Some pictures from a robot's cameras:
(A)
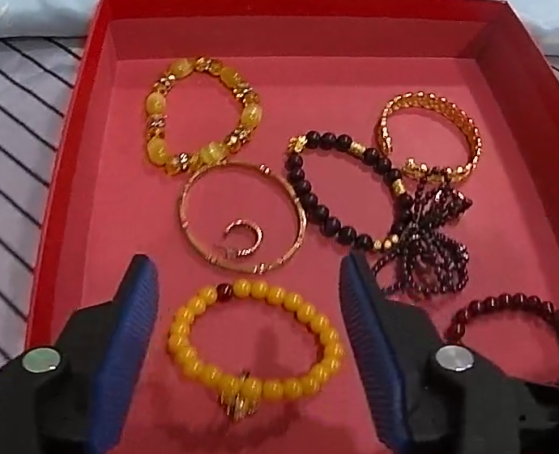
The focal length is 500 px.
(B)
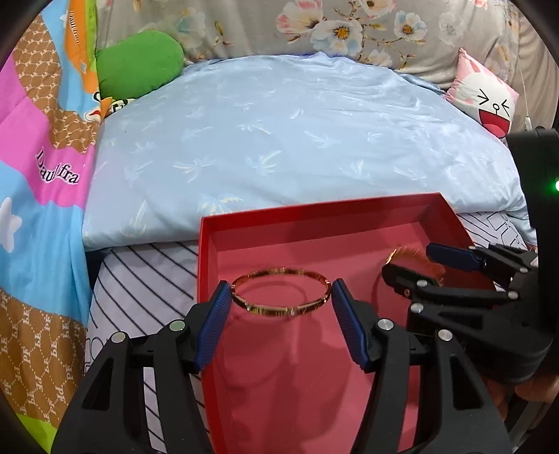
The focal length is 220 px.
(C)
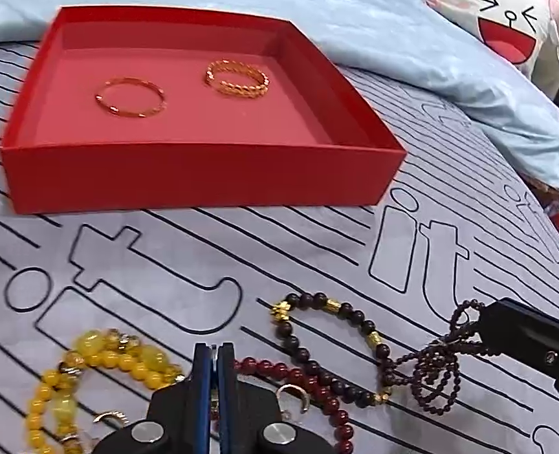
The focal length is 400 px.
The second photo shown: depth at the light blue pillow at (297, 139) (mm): 255
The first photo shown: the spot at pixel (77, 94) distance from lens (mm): 195
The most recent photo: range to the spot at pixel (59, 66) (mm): 302
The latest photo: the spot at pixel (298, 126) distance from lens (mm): 326
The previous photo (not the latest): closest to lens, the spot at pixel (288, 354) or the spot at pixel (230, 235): spot at pixel (288, 354)
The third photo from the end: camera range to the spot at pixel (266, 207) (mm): 229
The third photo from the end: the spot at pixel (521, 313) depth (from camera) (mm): 210
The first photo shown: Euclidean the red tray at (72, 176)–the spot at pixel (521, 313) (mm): 206
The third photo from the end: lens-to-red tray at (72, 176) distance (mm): 190
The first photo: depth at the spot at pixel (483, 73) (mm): 286
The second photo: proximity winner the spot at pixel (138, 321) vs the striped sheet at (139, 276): spot at pixel (138, 321)
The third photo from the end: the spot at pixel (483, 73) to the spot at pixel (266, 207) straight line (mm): 169
